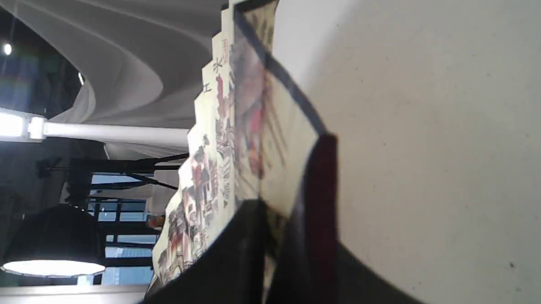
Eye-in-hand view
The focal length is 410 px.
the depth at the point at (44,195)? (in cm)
523.5 centimetres
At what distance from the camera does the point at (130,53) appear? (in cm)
180.4 centimetres
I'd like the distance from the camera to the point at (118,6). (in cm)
150.9 centimetres
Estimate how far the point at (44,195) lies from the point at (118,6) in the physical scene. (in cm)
448.2 centimetres
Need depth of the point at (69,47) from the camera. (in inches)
68.7 inches
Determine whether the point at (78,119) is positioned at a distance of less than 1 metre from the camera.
no
